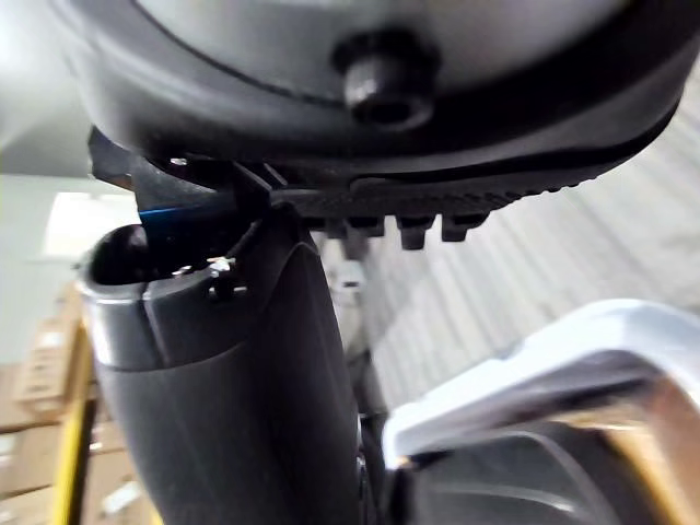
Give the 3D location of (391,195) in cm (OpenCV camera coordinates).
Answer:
(0.7, -1.6, 7.2)

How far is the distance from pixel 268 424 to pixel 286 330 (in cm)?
1.8

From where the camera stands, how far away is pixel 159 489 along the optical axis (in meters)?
0.07

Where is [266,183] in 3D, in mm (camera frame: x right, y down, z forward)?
(-18, -17, 65)

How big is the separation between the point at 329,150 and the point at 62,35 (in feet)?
0.15

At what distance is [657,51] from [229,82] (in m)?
0.06

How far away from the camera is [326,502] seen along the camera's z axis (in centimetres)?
7.9

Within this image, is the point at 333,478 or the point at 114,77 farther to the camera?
the point at 333,478

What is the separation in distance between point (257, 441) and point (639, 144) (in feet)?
0.31

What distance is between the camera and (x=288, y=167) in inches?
2.45

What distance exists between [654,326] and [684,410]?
0.04 metres

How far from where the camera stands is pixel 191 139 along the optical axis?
55 mm

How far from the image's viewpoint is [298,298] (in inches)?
2.71

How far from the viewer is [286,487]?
0.07 metres

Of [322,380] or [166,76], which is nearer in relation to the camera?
[166,76]

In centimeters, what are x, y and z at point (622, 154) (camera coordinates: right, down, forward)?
(5.5, -2.3, 6.8)

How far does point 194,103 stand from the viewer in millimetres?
50

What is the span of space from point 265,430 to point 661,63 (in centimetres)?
9.1

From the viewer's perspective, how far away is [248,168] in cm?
6.3

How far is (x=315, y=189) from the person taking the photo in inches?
2.70

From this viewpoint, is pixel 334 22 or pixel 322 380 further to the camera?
pixel 322 380
